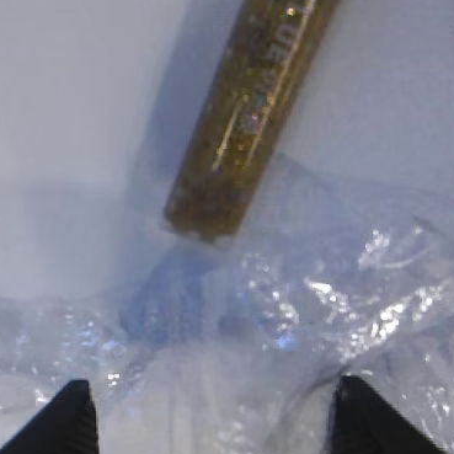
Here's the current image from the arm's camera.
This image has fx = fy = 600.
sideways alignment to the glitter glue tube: 0.7 cm to the right
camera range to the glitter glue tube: 9.9 cm
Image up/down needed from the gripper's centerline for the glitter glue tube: up
